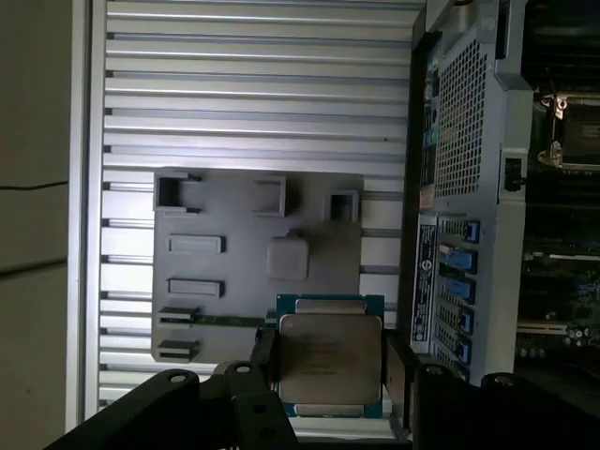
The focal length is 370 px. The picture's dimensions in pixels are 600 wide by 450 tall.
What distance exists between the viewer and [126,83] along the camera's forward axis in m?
0.393

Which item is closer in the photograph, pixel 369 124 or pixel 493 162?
pixel 493 162

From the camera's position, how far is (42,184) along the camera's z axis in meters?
1.228

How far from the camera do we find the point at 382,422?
1.310 feet

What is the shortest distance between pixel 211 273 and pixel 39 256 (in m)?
1.156

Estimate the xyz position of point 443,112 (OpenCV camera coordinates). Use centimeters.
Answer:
(12.3, -10.1, 31.7)

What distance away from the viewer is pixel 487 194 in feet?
0.764

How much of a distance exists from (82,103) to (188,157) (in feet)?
0.421

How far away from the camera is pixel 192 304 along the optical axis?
393mm

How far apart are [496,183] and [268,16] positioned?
0.298 metres

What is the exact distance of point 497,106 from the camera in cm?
22.5

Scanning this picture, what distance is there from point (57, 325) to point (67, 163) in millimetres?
549

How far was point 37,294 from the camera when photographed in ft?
4.075

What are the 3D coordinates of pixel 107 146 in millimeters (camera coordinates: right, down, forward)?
(-208, -89, 396)

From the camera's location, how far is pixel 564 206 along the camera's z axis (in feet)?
1.201

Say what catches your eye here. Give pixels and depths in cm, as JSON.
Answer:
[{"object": "chip", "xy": [330, 360], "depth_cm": 15.3}]

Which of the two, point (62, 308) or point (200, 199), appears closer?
point (200, 199)

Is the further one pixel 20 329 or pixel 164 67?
pixel 20 329
